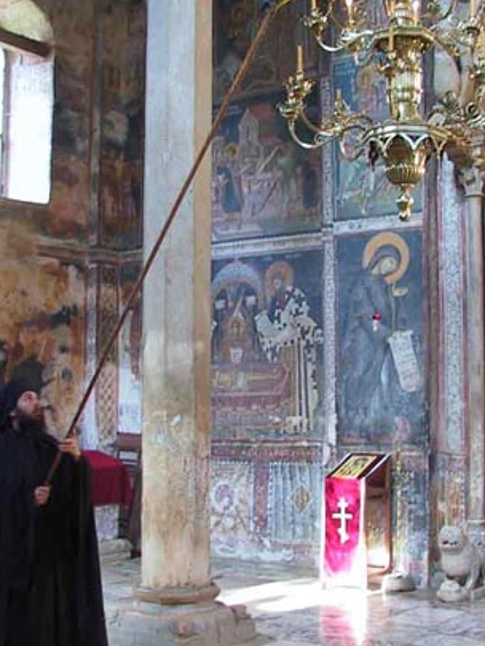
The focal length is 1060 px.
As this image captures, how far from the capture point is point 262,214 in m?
11.0

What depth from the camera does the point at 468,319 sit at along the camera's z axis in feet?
31.1

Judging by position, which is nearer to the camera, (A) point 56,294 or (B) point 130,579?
(B) point 130,579

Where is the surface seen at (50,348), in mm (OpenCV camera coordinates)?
(-2089, 277, 11578)

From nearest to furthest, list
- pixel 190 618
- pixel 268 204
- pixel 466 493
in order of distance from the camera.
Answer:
pixel 190 618 < pixel 466 493 < pixel 268 204

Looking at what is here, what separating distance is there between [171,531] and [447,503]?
140 inches

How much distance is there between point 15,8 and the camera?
11.6m

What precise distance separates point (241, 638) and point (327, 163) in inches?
202

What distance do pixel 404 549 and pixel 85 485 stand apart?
4.88 m

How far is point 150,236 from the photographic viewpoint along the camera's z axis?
22.8 ft

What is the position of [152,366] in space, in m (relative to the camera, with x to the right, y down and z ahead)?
(-0.58, 0.28, 6.87)

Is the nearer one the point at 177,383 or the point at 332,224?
the point at 177,383

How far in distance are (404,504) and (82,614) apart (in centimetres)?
487

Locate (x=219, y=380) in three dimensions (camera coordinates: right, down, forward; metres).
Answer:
(-0.24, 0.60, 11.21)

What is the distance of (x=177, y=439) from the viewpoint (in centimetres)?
677

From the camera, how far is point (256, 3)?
11.3m

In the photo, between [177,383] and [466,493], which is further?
[466,493]

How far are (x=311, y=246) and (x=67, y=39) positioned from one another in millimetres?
3821

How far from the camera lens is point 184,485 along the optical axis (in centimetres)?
675

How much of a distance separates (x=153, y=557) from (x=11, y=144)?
637 centimetres

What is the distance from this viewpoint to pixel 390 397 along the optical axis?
9758mm

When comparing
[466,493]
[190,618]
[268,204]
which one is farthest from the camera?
[268,204]

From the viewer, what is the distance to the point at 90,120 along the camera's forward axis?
12165 mm
